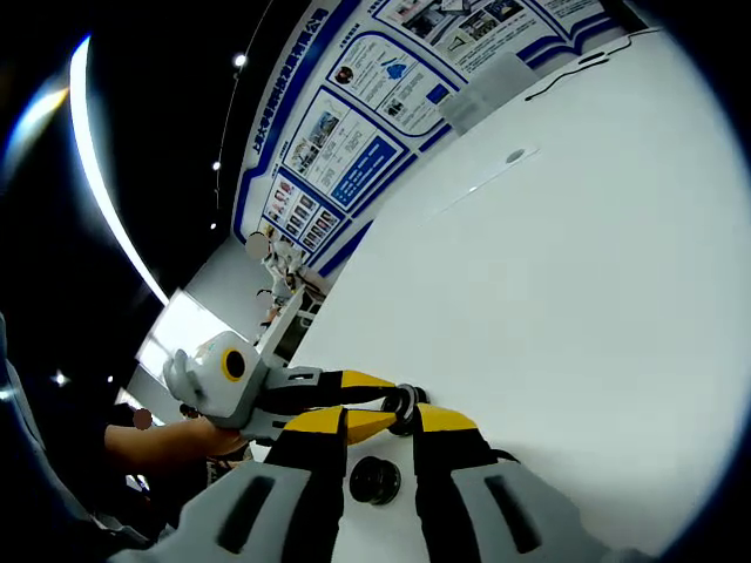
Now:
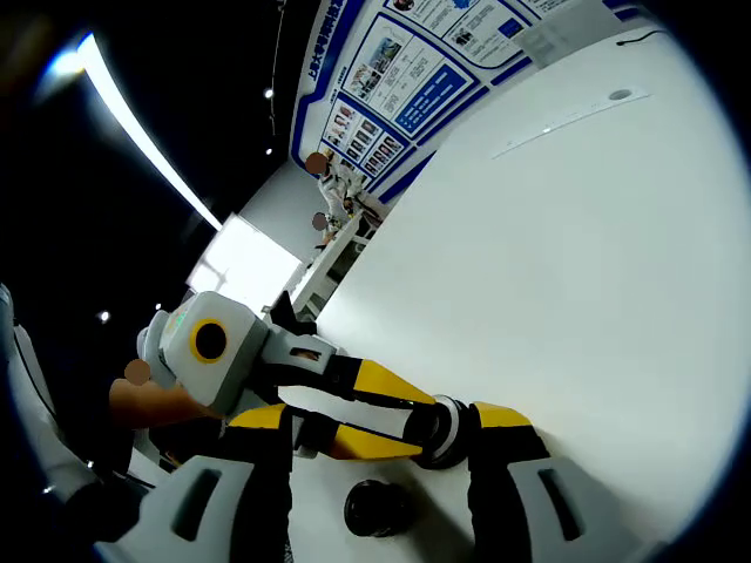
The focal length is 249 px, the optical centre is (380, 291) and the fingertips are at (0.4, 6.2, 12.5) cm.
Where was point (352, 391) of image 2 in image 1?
[340, 390]
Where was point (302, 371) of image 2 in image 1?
[301, 387]
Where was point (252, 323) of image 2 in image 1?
[259, 357]
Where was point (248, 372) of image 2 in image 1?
[256, 395]
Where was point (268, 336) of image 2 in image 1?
[268, 370]
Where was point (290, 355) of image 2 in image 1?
[289, 380]
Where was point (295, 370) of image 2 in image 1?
[295, 388]
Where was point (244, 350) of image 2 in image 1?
[255, 376]
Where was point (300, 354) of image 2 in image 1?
[297, 378]
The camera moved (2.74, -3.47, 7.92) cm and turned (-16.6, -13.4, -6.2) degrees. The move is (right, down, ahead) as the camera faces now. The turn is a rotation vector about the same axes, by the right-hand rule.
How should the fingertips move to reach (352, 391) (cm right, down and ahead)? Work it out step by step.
In image 1: (340, 390)
Lens distortion: small
Without the rotation = (340, 390) rotated by (16.6, 13.4, 6.2) degrees = (394, 311)
Parallax in y = 311 − 391 = -80 px
Pixels from centre = 311 − 291 = 20 px
Depth = (focal length × move down − pixels from centre × move ahead) / parallax = (249 × (-3.47) − 20 × 7.92) / (-80) = (-864.03 − 158.4) / (-80) = -1022.43 / (-80) = 12.8 cm
Right of the camera ≈ -1.5 cm
Down from the camera ≈ 5.5 cm
From the fingertips = (right, down, depth) − fingertips = (-1.5, 5.5, 12.8) − (0.4, 6.2, 12.5) = (-1.9, -0.7, 0.3) cm
Would closing now pinch that exact spot? yes
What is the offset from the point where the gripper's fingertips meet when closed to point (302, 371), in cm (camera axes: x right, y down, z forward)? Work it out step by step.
In image 1: (301, 387)
Lens distortion: small
Without the rotation = (301, 387) rotated by (16.6, 13.4, 6.2) degrees = (360, 303)
Parallax in y = 303 − 371 = -68 px
Pixels from centre = 303 − 291 = 12 px
Depth = (focal length × move down − pixels from centre × move ahead) / parallax = (249 × (-3.47) − 12 × 7.92) / (-68) = (-864.03 − 95.04) / (-68) = -959.07 / (-68) = 14.1 cm
Right of the camera ≈ -4.8 cm
Down from the camera ≈ 4.9 cm
From the fingertips = (right, down, depth) − fingertips = (-4.8, 4.9, 14.1) − (0.4, 6.2, 12.5) = (-5.2, -1.3, 1.6) cm
Would closing now pinch that exact spot? no
